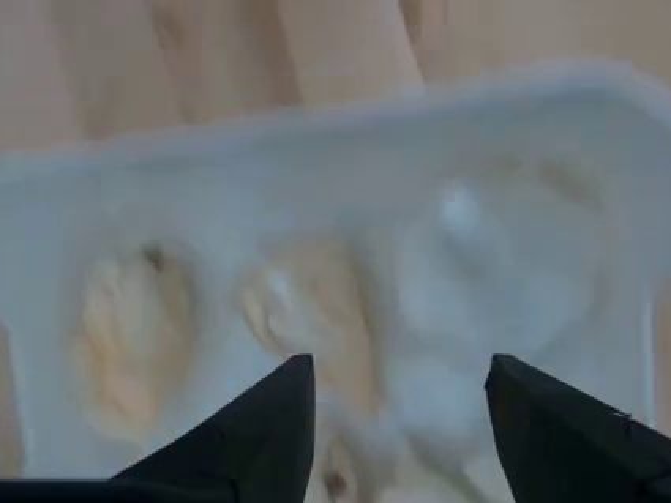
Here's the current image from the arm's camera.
1. Give the end-effector-frame move to the white tray at (365, 156), all three parts. A rough figure will do.
9 mm left / 35 mm up / 94 mm forward
